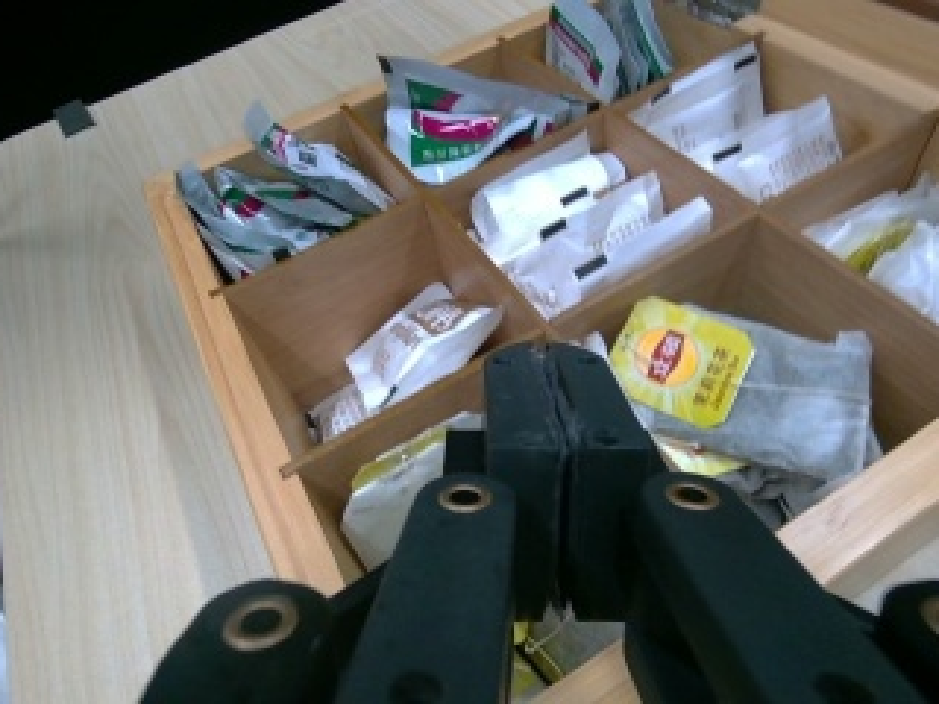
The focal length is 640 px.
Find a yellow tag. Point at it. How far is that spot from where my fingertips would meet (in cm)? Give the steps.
Where the fingertips would meet: pixel (533, 388), depth ≈ 11.2 cm
Yellow tag: pixel (679, 356), depth ≈ 16.1 cm
Forward = object depth - fingertip depth = 16.1 - 11.2 = 4.9 cm
Right of the fingertips ≈ 4.1 cm
Down from the fingertips ≈ -0.5 cm
Total distance = √(forward² + right² + down²) = √(4.9² + 4.1² + (-0.5)²) = 6.4 cm
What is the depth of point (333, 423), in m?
0.201
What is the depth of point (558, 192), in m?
0.208
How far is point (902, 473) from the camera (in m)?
0.122
